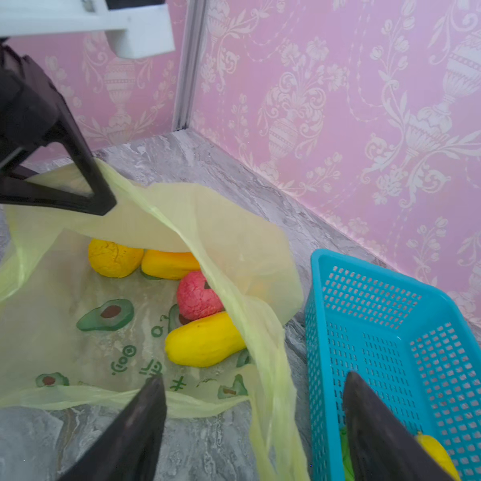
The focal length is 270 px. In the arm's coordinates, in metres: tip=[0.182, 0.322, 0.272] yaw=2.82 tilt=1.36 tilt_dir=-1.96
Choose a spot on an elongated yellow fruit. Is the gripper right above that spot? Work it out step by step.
Elongated yellow fruit: pixel (435, 446)
Where the gripper would land: below the image
Gap right in the image ≈ 0.312 m
Gap up in the image ≈ 0.059 m
Image right, in the arm's axes = (cos(yaw), sin(yaw)) = (cos(2.82), sin(2.82)) = (-0.949, 0.316)
Image up, in the arm's axes = (-sin(yaw), cos(yaw)) = (-0.316, -0.949)
Move = gap right × image right + gap up × image up = 0.312 × (-0.949, 0.316) + 0.059 × (-0.316, -0.949) = (-0.315, 0.043) m
Goal = tip + move = (0.182, 0.322) + (-0.315, 0.043) = (-0.133, 0.365) m
Distance to move = √((-0.315)² + 0.043²) = 0.318 m
Lined up (within 0.02 m)? 0.318 ≥ 0.02, so no
